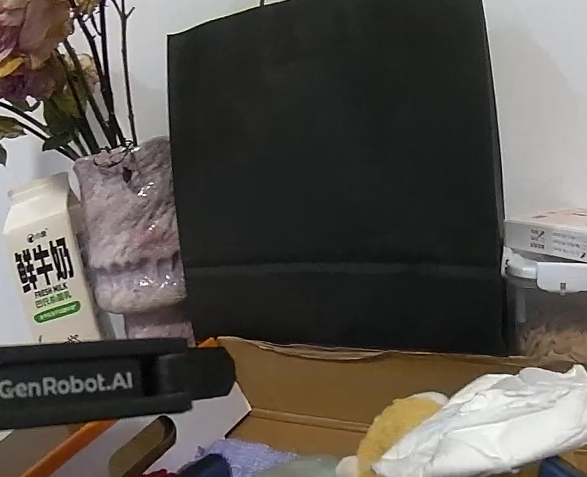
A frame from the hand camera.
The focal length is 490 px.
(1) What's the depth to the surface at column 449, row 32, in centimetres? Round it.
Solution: Its depth is about 26 cm.
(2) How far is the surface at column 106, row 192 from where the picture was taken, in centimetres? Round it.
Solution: Close to 40 cm.
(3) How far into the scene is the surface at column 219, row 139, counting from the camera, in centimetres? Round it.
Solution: The depth is 36 cm.
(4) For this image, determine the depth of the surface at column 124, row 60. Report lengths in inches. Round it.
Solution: 18 in.
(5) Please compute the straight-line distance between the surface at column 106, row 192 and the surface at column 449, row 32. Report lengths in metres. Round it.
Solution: 0.29 m
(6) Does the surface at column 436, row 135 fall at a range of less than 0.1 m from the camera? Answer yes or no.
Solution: No
